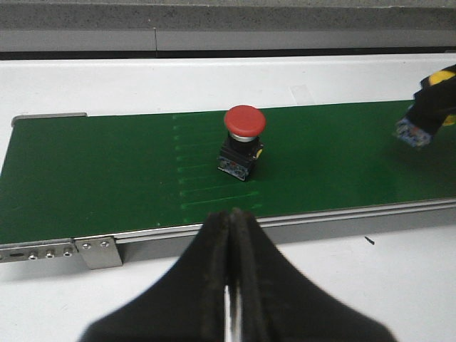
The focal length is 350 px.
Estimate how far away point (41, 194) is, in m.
0.335
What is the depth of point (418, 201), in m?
0.373
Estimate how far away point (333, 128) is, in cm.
42.5
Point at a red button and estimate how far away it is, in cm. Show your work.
Position in the image: (244, 120)
Edge pixels: (224, 120), (265, 120)
Size in pixels = 265 - 224 = 41 px
Physical size: about 3.7 cm
Depth = focal length * physical size / size in pixels = 350 * 3.7 / 41 = 31.6 cm
